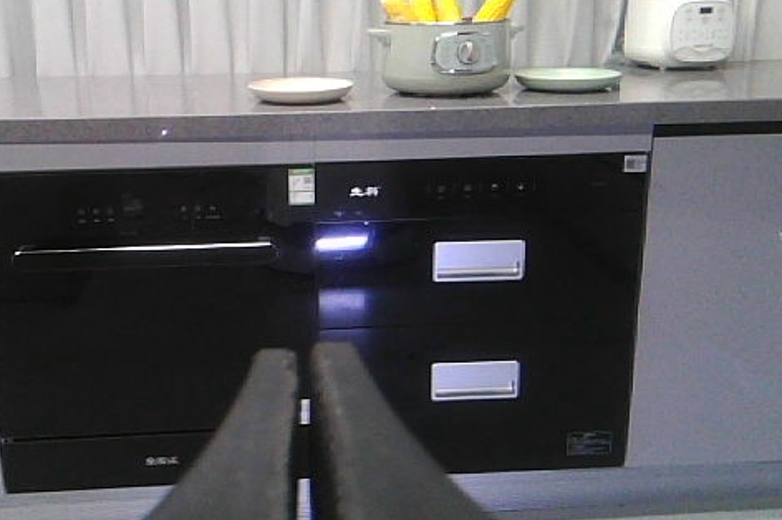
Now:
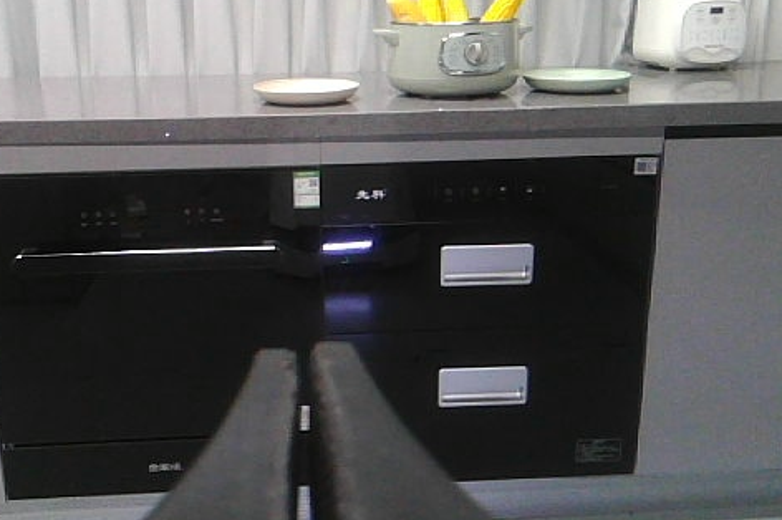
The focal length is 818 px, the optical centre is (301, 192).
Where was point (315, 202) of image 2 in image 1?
[310, 199]
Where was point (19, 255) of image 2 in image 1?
[17, 252]
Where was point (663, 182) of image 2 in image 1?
[652, 180]
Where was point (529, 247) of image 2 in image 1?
[520, 243]
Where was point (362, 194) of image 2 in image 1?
[355, 191]
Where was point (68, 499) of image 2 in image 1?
[66, 493]
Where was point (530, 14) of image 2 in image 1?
[522, 14]
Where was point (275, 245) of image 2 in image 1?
[271, 242]
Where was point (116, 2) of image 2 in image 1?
[113, 3]
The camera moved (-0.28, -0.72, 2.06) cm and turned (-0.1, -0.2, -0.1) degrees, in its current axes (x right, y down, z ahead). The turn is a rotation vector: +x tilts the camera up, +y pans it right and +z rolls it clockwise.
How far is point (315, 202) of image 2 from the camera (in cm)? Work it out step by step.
In image 1: (310, 199)
Lens distortion: small
Without the rotation = (310, 199) rotated by (0.1, 0.2, 0.1) degrees = (313, 198)
Parallax in y = 198 - 202 = -4 px, too small to triangulate
Estimated depth ≈ 140.7 cm
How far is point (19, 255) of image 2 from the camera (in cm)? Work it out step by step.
In image 1: (17, 252)
Lens distortion: small
Without the rotation = (17, 252) rotated by (0.1, 0.2, 0.1) degrees = (20, 250)
Parallax in y = 250 - 255 = -5 px, too small to triangulate
Estimated depth ≈ 139.2 cm
